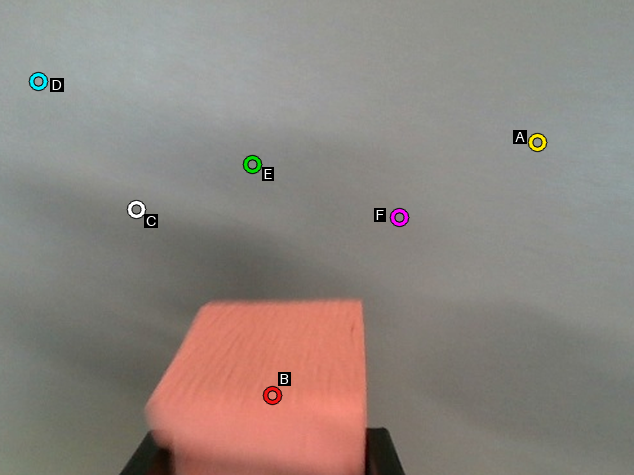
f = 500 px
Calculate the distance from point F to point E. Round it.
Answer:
About 11 cm apart.
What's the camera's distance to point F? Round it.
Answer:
33 cm, roughly.
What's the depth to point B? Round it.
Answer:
About 14 cm from the camera.
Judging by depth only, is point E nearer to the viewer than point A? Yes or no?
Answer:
no
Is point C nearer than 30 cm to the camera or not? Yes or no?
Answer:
no
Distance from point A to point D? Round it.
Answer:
Around 36 cm.
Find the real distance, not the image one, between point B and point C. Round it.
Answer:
Close to 28 cm.
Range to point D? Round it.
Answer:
The camera is 38 cm from point D.
